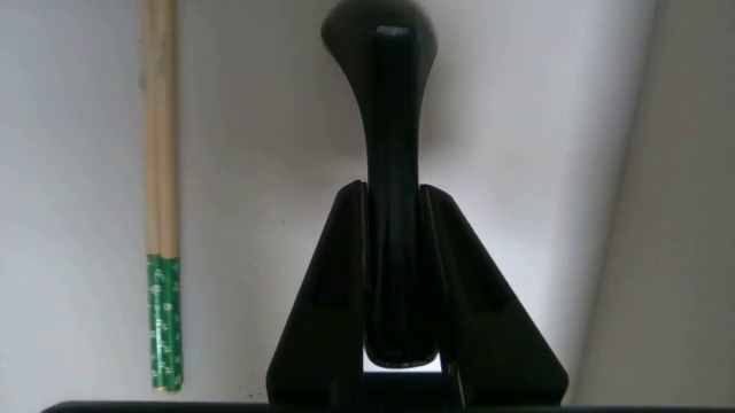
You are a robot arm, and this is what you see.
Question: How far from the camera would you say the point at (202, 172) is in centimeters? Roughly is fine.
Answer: 18 cm

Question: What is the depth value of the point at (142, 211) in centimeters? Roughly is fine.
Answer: 18 cm

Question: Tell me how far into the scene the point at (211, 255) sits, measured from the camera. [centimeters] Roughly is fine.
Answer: 19 cm

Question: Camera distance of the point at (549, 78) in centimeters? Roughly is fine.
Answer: 17 cm

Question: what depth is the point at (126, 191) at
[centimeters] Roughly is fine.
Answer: 17 cm

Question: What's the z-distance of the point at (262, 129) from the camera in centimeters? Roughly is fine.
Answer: 17 cm

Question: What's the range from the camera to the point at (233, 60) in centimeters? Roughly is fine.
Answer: 16 cm

